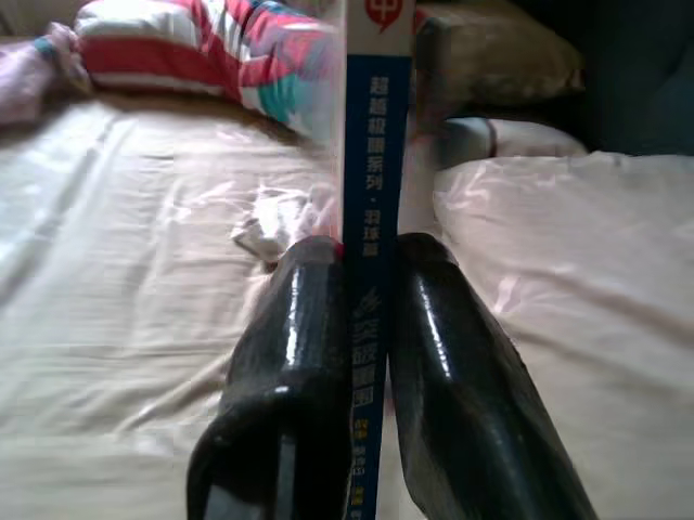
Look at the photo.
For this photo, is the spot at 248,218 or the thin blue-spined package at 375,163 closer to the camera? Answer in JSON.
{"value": "thin blue-spined package at 375,163"}
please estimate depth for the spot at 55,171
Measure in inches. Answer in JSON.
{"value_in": 29.3}
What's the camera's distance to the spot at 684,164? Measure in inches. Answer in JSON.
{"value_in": 23.2}
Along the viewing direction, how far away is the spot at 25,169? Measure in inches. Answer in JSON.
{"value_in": 29.4}
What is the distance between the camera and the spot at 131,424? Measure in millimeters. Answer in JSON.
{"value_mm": 422}
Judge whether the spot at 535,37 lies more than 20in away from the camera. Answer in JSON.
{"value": true}
